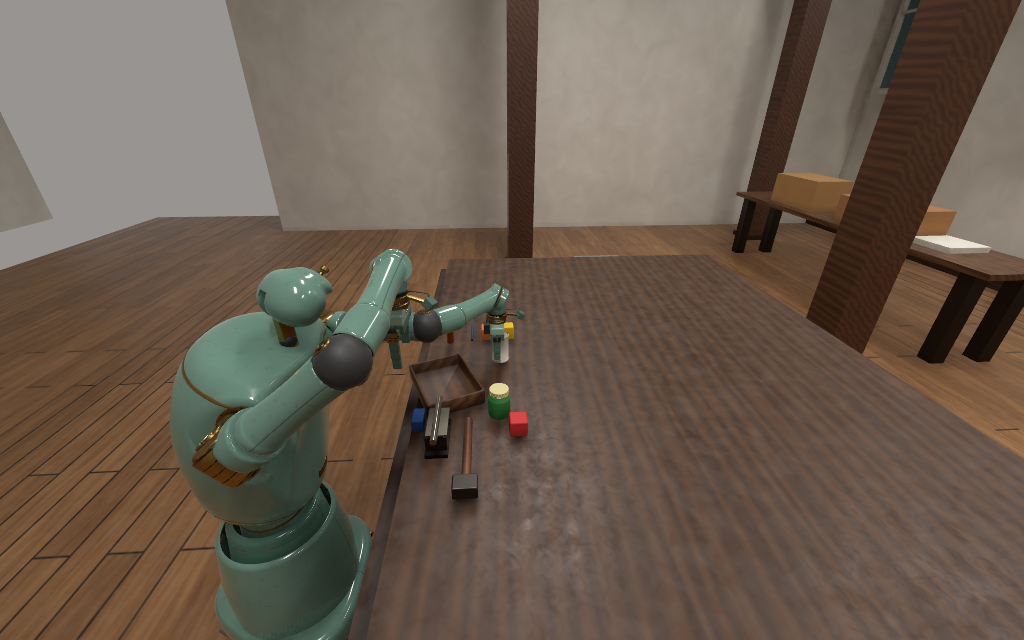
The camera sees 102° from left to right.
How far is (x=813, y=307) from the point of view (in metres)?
2.869

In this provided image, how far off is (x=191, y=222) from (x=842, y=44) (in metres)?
9.579

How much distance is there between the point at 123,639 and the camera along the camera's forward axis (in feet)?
4.573

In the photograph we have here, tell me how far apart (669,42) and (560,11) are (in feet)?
4.741

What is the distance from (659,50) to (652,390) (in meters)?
5.593

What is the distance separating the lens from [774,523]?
2.984ft

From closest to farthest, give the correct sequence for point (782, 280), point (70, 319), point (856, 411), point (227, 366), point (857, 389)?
point (227, 366) → point (856, 411) → point (857, 389) → point (70, 319) → point (782, 280)

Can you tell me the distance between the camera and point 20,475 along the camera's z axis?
6.611 feet

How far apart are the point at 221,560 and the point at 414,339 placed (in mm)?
762

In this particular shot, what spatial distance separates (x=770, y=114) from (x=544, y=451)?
583.5 centimetres

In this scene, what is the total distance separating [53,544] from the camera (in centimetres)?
169.7

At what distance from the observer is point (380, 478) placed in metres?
2.001

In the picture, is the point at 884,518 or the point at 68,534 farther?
the point at 68,534

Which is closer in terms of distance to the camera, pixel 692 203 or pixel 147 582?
pixel 147 582

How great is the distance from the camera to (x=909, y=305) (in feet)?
12.367

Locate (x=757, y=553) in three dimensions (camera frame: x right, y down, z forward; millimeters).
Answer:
(501, 477, 848)

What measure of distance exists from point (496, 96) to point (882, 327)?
483.8cm

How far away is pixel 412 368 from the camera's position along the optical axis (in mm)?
1364

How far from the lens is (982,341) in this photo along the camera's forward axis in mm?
2888

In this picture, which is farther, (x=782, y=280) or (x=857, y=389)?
(x=782, y=280)

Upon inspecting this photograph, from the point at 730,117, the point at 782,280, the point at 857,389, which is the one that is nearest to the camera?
the point at 857,389

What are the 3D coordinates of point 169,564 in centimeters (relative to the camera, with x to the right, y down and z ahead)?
(-133.8, 95.5, 162.3)

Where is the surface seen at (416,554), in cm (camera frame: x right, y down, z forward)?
(-19.4, 47.7, 84.5)
